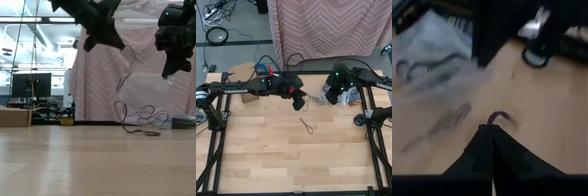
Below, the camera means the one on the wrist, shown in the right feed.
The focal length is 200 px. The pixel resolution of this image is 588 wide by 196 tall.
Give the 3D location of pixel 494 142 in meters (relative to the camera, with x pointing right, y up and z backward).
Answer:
(0.002, -0.019, -0.083)

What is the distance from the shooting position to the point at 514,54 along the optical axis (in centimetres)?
47.8

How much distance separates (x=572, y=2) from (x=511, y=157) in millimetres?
126

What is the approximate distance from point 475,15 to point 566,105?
0.982ft

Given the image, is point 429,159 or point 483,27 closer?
point 483,27

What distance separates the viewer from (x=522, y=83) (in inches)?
16.99

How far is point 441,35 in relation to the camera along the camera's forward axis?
410mm

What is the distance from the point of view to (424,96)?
36.0 centimetres

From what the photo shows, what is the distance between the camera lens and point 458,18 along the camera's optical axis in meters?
0.472

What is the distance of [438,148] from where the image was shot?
31.5 centimetres

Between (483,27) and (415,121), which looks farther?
(415,121)

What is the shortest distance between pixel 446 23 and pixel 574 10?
35.4 centimetres

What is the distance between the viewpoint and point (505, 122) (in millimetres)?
371

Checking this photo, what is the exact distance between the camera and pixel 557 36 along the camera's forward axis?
45.6 cm

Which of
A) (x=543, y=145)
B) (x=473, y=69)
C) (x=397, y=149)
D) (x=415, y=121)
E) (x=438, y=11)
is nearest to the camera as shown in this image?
(x=397, y=149)

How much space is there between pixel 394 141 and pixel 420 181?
30.8 cm

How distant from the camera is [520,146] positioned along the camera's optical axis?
0.081 metres

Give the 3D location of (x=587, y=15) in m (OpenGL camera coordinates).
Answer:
(0.070, 0.059, -0.147)

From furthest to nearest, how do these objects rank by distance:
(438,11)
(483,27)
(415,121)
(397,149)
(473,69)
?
(438,11) → (473,69) → (415,121) → (397,149) → (483,27)

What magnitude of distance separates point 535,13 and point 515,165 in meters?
0.178

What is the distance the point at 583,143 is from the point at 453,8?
42.5 centimetres

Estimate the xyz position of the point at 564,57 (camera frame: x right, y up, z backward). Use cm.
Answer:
(18.6, 10.2, -51.1)

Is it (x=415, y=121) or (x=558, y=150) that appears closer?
(x=415, y=121)
